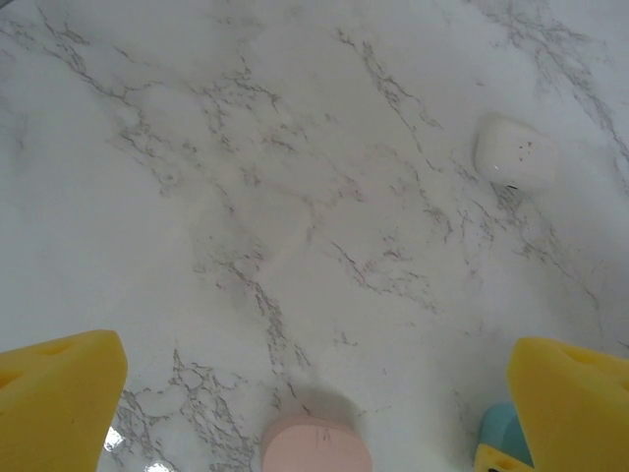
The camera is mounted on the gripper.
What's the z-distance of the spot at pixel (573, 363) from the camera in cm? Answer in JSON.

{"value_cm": 7.6}

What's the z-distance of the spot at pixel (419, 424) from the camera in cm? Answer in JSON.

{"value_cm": 23.8}

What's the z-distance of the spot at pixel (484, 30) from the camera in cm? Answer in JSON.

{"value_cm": 29.0}

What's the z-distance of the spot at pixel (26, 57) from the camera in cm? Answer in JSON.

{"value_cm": 21.4}

